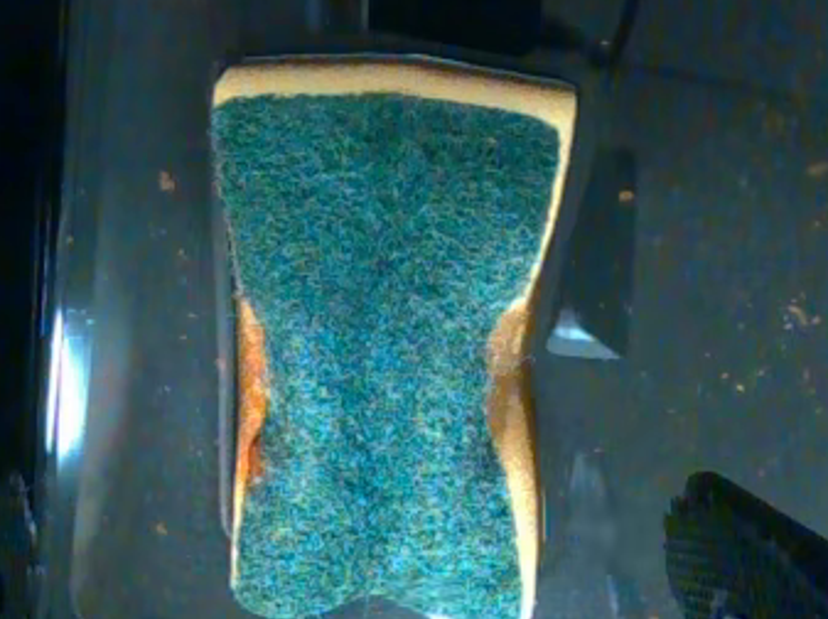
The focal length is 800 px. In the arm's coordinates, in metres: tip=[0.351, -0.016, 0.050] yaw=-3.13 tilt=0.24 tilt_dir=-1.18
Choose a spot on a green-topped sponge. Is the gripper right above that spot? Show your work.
Green-topped sponge: pixel (382, 354)
Where the gripper would land: (360, 408)
Gap right in the picture ≈ 0.003 m
Gap up in the picture ≈ 0.009 m
Picture right, in the arm's axes = (cos(yaw), sin(yaw)) = (cos(-3.13), sin(-3.13)) = (-1.000, -0.012)
Picture up, in the arm's axes = (-sin(yaw), cos(yaw)) = (0.012, -1.000)
Move = gap right × picture right + gap up × picture up = 0.003 × (-1.000, -0.012) + 0.009 × (0.012, -1.000) = (-0.003, -0.009) m
Target = tip + move = (0.351, -0.016) + (-0.003, -0.009) = (0.348, -0.025) m
Distance to move = √((-0.003)² + (-0.009)²) = 0.009 m
Lined up (within 0.02 m)? 0.009 < 0.02, so yes
